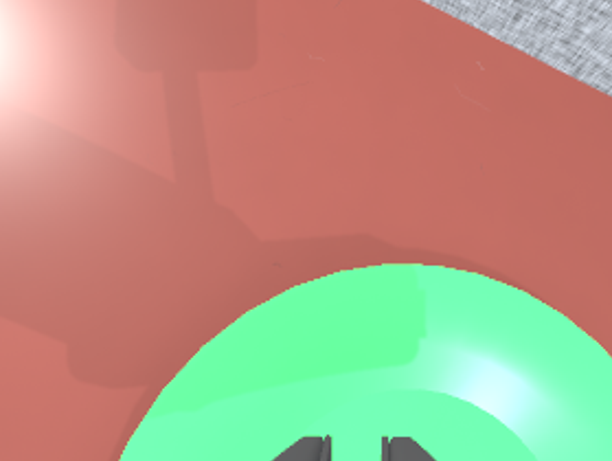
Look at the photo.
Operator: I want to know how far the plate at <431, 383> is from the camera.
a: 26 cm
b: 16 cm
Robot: a
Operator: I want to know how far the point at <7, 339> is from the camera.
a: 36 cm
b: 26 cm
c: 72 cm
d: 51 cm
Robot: b
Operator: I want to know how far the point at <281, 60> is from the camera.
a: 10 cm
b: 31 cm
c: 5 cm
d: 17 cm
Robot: b
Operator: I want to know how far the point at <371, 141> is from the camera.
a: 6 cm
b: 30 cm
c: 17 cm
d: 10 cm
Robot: b
